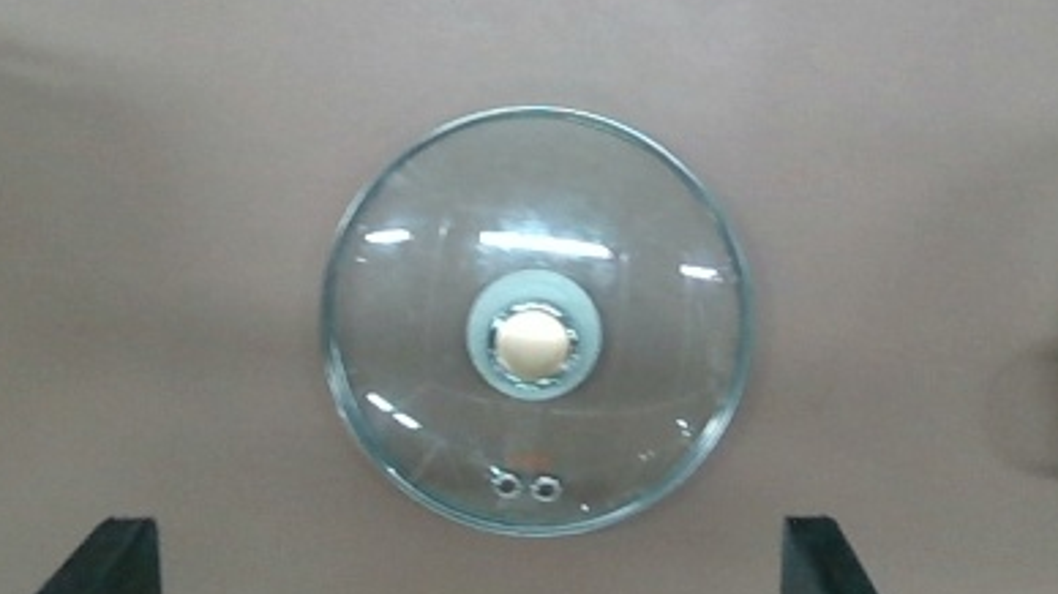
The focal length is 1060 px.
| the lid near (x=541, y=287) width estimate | 23.5 cm |
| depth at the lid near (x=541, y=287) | 58.2 cm |
